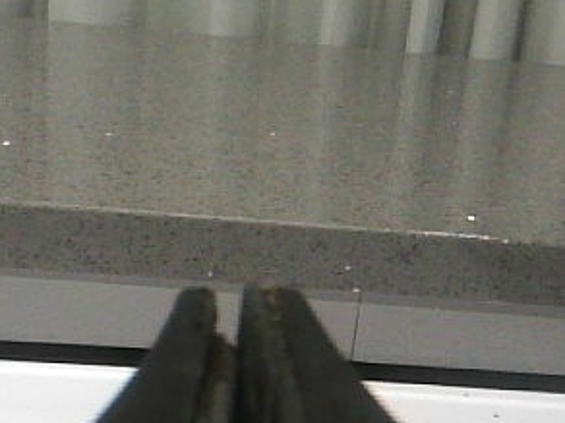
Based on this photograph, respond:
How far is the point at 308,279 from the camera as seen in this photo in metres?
0.547

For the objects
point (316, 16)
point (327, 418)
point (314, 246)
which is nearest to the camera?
point (327, 418)

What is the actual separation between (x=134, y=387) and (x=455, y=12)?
999 mm

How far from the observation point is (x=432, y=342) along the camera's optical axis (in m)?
0.582

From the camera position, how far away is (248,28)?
100.2 centimetres

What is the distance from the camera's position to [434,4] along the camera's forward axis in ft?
3.270

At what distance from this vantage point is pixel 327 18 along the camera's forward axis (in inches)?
39.15

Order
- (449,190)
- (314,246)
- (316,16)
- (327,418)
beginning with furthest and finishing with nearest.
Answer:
(316,16)
(449,190)
(314,246)
(327,418)

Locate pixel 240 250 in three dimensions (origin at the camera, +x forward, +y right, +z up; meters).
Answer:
(0.538, -0.024, -0.022)

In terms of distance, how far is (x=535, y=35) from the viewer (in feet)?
3.423

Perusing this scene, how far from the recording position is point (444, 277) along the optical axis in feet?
1.808

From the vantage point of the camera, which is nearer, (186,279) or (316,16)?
(186,279)

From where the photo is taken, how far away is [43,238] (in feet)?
1.730

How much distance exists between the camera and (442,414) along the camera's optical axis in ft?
1.798

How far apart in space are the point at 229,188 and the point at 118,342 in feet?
0.371

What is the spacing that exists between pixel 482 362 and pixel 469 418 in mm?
52

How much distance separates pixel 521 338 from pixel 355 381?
50.9 centimetres

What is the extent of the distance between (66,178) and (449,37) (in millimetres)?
613

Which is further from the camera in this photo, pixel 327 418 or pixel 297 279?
pixel 297 279

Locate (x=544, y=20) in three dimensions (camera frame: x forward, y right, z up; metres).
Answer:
(1.039, 0.286, 0.210)

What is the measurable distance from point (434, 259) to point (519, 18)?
1.878 feet

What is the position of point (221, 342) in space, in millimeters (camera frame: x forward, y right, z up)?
(114, -7, -16)
